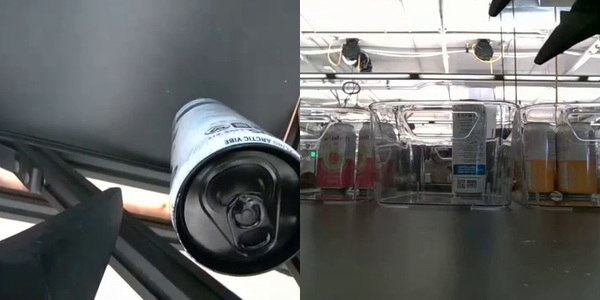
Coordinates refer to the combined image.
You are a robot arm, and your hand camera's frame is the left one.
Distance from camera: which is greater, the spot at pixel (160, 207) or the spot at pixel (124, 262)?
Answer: the spot at pixel (160, 207)
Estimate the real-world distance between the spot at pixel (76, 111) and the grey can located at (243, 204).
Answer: 0.190 m
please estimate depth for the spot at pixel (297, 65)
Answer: 0.223 m
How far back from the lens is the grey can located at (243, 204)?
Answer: 0.096 m
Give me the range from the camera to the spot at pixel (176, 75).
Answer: 0.234 m
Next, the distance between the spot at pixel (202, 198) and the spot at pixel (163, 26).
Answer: 0.171 m
